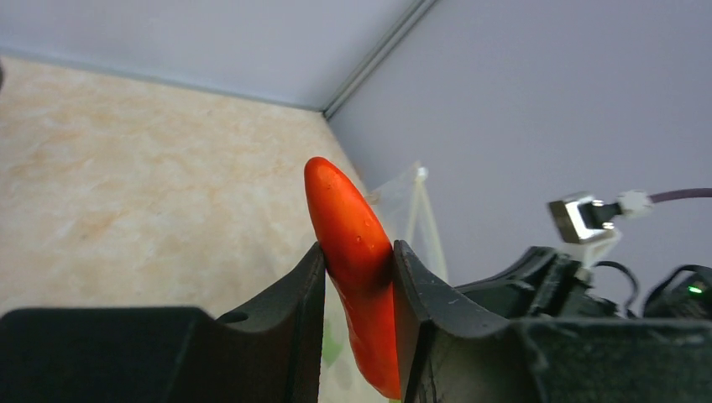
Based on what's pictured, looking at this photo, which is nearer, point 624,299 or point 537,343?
point 537,343

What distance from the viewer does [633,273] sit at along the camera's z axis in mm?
616

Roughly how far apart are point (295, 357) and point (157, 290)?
1.347 ft

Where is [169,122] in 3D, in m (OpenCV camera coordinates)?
(-0.299, -0.122, 0.559)

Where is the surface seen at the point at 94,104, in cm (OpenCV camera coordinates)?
(-36.4, -13.2, 48.8)

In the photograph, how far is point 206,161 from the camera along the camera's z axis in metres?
0.564

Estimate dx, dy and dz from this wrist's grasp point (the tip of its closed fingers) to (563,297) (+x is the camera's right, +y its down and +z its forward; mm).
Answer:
(160, 57, 136)

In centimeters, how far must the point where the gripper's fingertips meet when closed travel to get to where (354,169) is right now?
79.7

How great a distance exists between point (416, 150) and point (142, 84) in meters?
0.546

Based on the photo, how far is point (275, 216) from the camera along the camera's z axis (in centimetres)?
59.9

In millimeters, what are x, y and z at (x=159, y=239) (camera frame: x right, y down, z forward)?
(-248, 47, 443)

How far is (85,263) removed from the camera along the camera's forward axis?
1.227 ft

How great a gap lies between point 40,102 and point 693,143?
912 millimetres

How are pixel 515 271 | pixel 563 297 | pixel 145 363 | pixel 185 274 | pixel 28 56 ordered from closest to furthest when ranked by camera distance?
1. pixel 145 363
2. pixel 563 297
3. pixel 515 271
4. pixel 185 274
5. pixel 28 56

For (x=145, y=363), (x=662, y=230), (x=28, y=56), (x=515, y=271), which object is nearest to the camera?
(x=145, y=363)

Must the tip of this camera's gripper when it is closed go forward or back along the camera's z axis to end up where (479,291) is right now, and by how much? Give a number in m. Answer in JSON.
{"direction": "forward", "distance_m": 0.154}

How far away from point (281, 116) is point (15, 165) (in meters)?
0.468

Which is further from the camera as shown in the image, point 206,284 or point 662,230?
point 662,230

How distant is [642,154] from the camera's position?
0.592 metres

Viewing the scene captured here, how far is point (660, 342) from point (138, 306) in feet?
1.484

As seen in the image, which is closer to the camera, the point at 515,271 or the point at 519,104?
the point at 515,271

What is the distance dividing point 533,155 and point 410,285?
26.76 inches

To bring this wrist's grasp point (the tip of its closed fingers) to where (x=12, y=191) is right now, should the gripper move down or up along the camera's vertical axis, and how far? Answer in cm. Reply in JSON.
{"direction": "up", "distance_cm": 2.9}

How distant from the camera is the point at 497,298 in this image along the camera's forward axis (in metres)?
0.301

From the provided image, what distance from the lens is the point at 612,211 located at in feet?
0.951

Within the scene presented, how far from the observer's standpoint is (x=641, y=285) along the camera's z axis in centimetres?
61.0

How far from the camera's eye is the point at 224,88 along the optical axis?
70.6 cm
